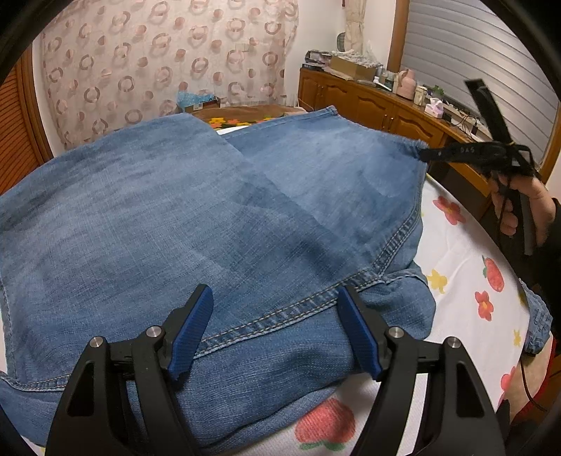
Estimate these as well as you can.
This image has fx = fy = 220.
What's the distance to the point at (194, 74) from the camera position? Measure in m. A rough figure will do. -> 1.27
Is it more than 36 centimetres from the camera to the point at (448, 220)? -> No
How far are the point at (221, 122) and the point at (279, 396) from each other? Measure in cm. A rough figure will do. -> 113
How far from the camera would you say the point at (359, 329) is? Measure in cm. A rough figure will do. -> 8
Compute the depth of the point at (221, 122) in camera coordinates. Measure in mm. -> 960
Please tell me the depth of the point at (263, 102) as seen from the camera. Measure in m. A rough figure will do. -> 1.66
